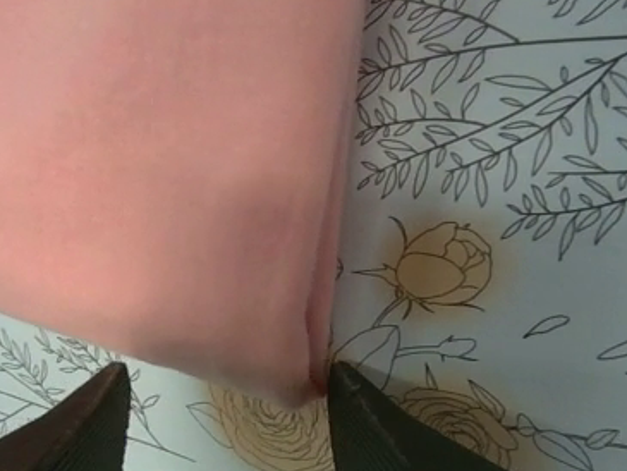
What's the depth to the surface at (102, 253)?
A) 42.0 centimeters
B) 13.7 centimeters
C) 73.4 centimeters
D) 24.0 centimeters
B
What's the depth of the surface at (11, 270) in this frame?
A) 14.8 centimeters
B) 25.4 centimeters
A
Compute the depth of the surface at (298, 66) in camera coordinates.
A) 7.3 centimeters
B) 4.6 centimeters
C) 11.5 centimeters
C
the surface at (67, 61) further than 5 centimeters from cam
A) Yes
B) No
A
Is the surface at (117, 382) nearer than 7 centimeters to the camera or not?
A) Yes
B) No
B
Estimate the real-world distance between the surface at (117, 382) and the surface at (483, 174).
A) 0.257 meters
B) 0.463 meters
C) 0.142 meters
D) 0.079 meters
D
